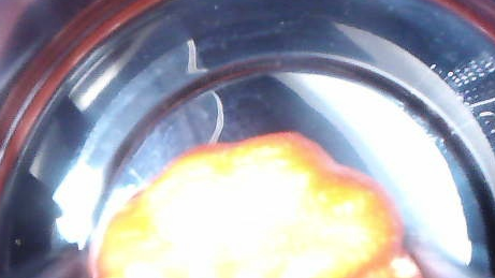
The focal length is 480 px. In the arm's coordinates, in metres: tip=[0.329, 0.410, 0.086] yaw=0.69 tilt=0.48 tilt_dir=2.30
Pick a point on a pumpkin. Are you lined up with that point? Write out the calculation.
Pumpkin: pixel (256, 275)
Where the gripper would land: (248, 248)
Gap right in the picture ≈ 0.002 m
Gap up in the picture ≈ -0.003 m
Picture right, in the arm's axes = (cos(yaw), sin(yaw)) = (cos(0.69), sin(0.69)) = (0.771, 0.637)
Picture up, in the arm's axes = (-sin(yaw), cos(yaw)) = (-0.637, 0.771)
Move = gap right × picture right + gap up × picture up = 0.002 × (0.771, 0.637) + (-0.003) × (-0.637, 0.771) = (0.003, -0.001) m
Target = tip + move = (0.329, 0.410) + (0.003, -0.001) = (0.332, 0.409) m
Length of the move = √(0.003² + (-0.001)²) = 0.003 m
Lined up (within 0.02 m)? 0.003 < 0.02, so yes
